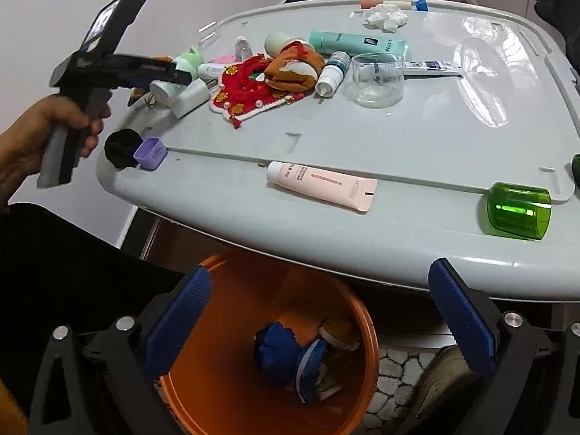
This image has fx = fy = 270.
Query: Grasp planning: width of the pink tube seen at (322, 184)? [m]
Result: ~0.022 metres.
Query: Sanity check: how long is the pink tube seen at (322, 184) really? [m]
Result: ~0.080 metres.
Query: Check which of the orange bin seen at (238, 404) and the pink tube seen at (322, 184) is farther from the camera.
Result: The orange bin.
